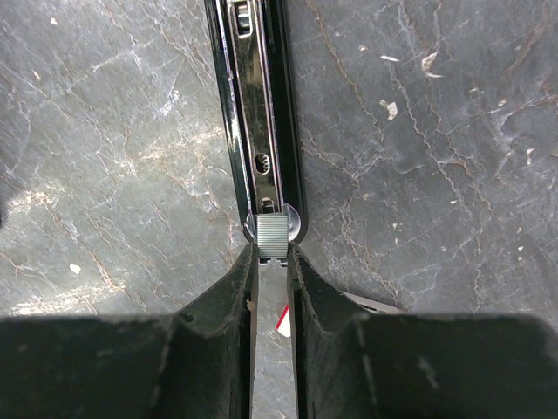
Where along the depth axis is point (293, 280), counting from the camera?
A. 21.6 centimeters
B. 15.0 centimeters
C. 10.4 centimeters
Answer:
C
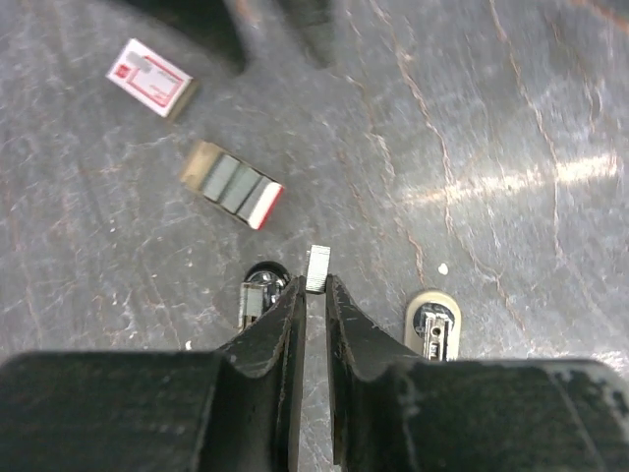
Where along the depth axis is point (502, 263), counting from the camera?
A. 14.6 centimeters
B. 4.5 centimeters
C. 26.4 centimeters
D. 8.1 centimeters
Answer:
C
